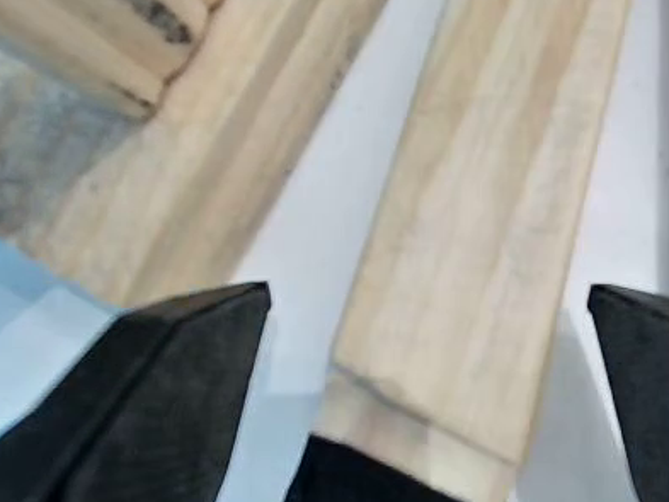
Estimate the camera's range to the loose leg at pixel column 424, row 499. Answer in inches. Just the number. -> 3.5
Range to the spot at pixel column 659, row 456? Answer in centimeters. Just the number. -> 6.6
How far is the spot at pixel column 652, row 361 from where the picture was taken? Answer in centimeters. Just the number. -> 6.9
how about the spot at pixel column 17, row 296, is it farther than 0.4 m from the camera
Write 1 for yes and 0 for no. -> 0
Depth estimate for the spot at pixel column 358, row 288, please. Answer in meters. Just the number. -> 0.103
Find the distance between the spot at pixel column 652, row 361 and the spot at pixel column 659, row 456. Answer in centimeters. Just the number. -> 1.3
